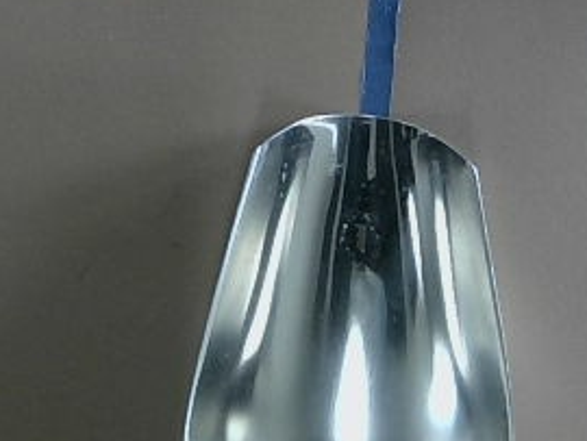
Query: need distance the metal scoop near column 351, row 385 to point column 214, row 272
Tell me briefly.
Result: Approximately 61mm.
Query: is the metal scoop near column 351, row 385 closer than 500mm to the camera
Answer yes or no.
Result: yes
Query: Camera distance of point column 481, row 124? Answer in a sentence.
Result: The depth is 328mm.
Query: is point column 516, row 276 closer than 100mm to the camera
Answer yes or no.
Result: no
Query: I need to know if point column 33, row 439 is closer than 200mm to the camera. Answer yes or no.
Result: no
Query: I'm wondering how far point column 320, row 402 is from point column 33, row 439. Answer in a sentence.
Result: I'd say 105mm.
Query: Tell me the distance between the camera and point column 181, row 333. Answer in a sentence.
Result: It's about 341mm away.
